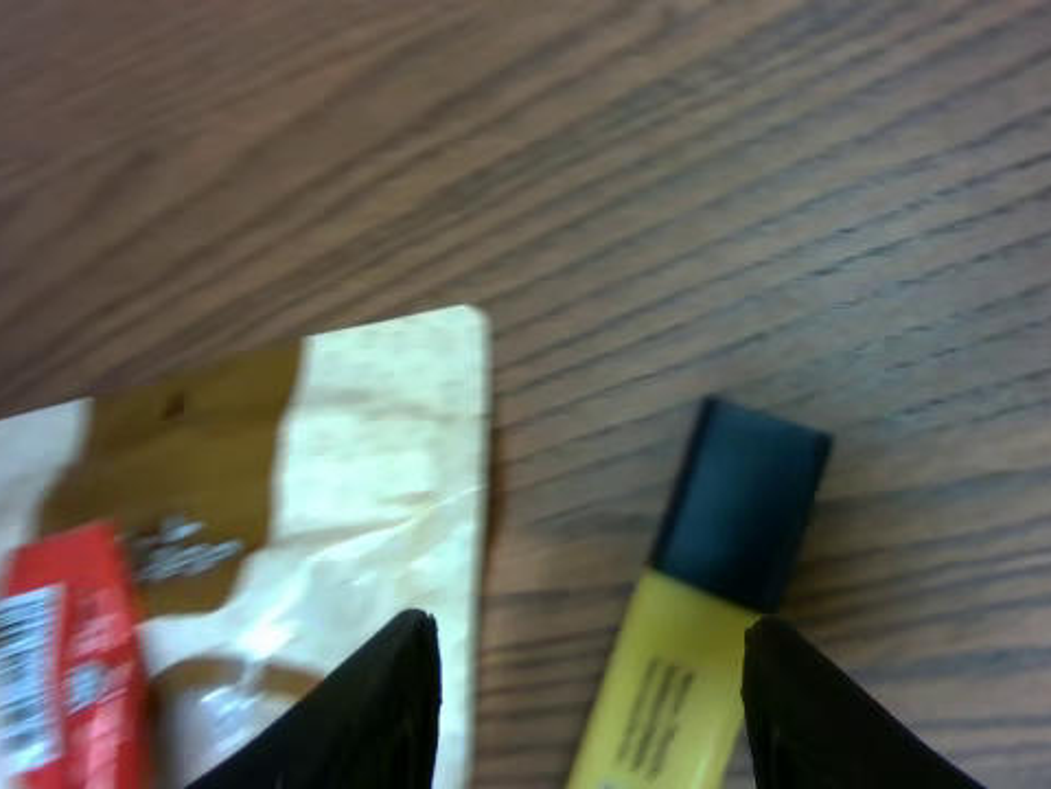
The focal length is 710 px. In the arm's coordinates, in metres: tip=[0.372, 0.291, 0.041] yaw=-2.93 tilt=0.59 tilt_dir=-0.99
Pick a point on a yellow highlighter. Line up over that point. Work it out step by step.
Yellow highlighter: pixel (664, 719)
Going straight down, the gripper lands at: (641, 608)
Offset right in the image ≈ 0.003 m
Offset up in the image ≈ -0.019 m
Image right, in the arm's axes = (cos(yaw), sin(yaw)) = (cos(-2.93), sin(-2.93)) = (-0.978, -0.210)
Image up, in the arm's axes = (-sin(yaw), cos(yaw)) = (0.210, -0.978)
Move = offset right * image right + offset up * image up = 0.003 * (-0.978, -0.210) + (-0.019) * (0.210, -0.978) = (-0.007, 0.018) m
Goal = tip + move = (0.372, 0.291) + (-0.007, 0.018) = (0.365, 0.309) m
Distance to move = sqrt((-0.007)^2 + 0.018^2) = 0.019 m
Lined up to begin with (within 0.02 m)? 0.019 < 0.02, so yes
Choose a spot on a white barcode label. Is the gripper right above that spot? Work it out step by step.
White barcode label: pixel (27, 612)
Going straight down, the gripper lands at: (641, 608)
Offset right in the image ≈ -0.122 m
Offset up in the image ≈ -0.005 m
Image right, in the arm's axes = (cos(yaw), sin(yaw)) = (cos(-2.93), sin(-2.93)) = (-0.978, -0.210)
Image up, in the arm's axes = (-sin(yaw), cos(yaw)) = (0.210, -0.978)
Move = offset right * image right + offset up * image up = -0.122 * (-0.978, -0.210) + (-0.005) * (0.210, -0.978) = (0.118, 0.031) m
Goal = tip + move = (0.372, 0.291) + (0.118, 0.031) = (0.490, 0.322) m
Distance to move = sqrt(0.118^2 + 0.031^2) = 0.122 m
Lined up (within 0.02 m)? 0.122 >= 0.02, so no
